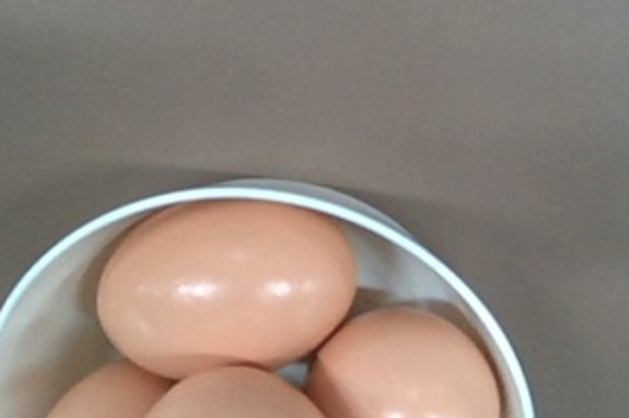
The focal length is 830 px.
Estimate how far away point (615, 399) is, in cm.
21.8
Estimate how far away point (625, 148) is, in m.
0.20
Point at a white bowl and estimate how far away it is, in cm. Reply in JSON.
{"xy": [46, 341], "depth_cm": 19.5}
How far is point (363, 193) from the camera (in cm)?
20.4
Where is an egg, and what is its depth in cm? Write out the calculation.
Position in the image: (213, 284)
Edge pixels: (98, 298), (354, 273)
Apparent size = √((354 - 98)² + (298 - 273)²) = 257 px
Real size ≈ 5.7 cm
Distance = focal length × real size / apparent size = 830 × 5.7 / 257 = 18.4 cm
